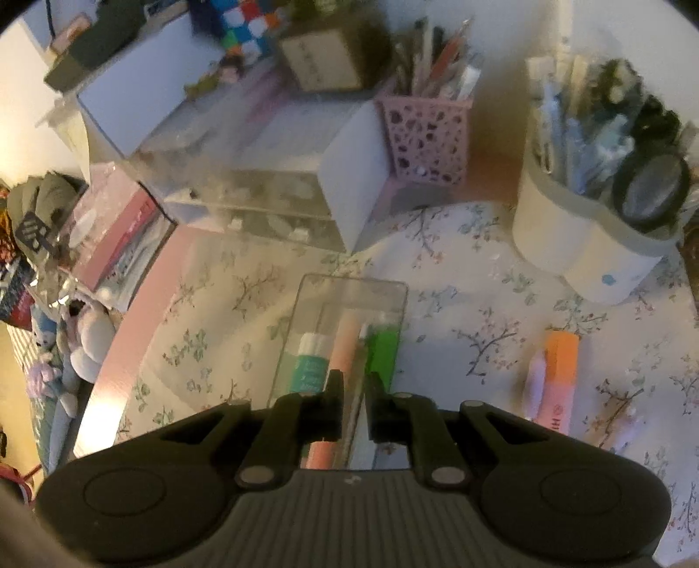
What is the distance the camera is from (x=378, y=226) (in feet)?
0.884

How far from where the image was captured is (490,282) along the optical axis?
23.4cm

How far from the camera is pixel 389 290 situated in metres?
0.247

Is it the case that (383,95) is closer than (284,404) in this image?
No

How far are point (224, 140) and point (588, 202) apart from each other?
0.245m

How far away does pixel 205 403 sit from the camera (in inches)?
9.39

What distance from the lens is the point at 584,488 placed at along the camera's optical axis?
0.044m

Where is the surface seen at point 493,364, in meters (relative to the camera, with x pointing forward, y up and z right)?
(0.207, -0.042, 0.097)

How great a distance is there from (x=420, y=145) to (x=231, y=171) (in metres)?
0.156

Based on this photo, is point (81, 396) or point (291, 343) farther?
point (81, 396)

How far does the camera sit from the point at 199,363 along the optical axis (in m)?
0.256

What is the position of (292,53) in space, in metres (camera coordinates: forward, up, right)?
(0.186, 0.184, -0.044)

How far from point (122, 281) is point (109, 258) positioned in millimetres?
49

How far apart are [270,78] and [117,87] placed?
120 mm

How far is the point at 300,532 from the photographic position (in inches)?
1.66

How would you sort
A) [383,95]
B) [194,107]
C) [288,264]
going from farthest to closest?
[288,264], [383,95], [194,107]

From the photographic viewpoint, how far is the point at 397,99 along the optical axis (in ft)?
0.695
